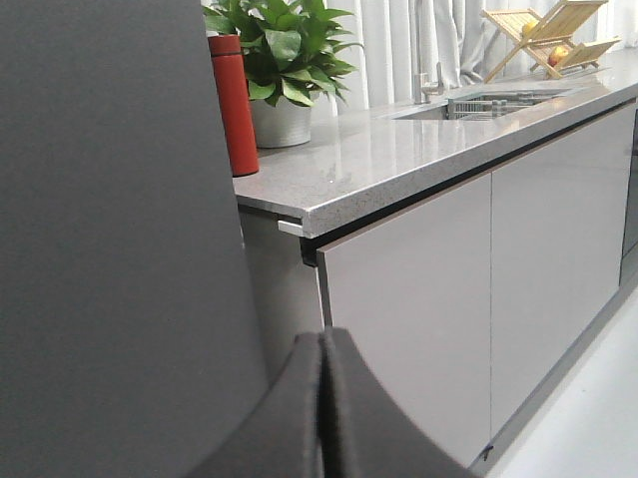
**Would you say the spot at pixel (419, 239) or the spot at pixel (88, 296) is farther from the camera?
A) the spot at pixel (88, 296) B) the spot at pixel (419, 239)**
B)

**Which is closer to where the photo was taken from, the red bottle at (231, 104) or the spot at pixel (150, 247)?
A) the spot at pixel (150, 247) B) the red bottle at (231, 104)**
A)

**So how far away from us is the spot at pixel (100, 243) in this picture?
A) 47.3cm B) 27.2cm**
A)

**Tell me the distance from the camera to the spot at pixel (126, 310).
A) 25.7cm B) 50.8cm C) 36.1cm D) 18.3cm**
B)

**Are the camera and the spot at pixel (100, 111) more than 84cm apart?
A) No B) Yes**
A)

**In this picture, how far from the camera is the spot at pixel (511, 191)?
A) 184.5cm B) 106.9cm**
B)

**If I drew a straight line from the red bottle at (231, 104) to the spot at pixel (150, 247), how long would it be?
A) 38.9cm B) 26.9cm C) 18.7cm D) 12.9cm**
A)

